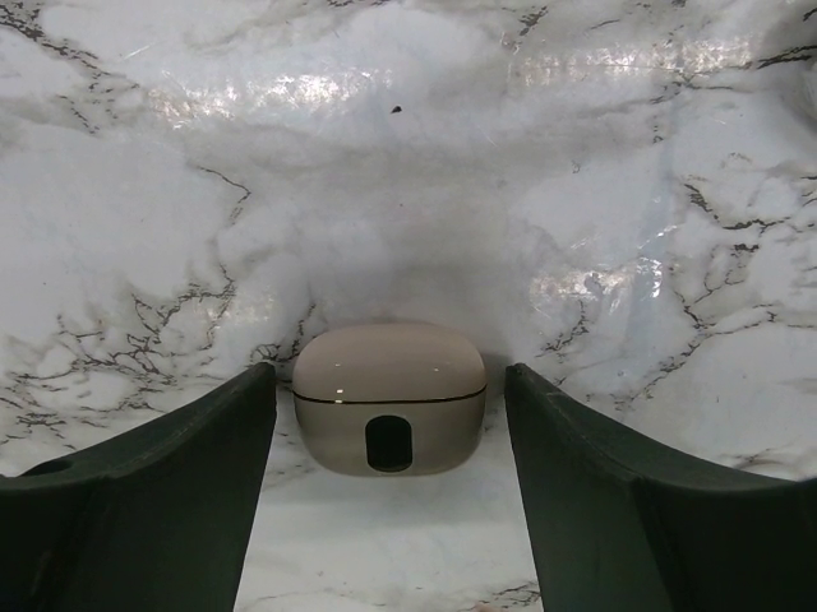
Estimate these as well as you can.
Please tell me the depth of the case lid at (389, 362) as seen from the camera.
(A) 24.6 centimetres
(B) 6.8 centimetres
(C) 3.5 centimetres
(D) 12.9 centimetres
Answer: (D)
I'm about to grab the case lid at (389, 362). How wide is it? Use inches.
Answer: 0.8 inches
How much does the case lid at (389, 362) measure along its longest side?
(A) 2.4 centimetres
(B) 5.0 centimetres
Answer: (B)
